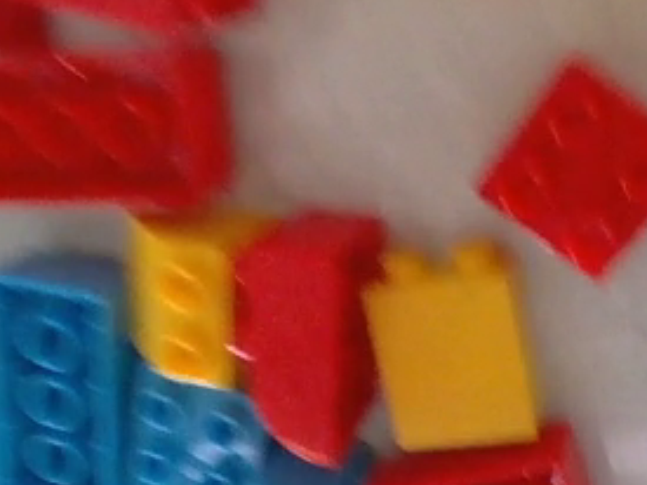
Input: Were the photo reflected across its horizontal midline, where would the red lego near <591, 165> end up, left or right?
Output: right
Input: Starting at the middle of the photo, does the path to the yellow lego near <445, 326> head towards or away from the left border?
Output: away from
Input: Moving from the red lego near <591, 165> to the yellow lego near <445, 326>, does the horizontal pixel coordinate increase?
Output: no
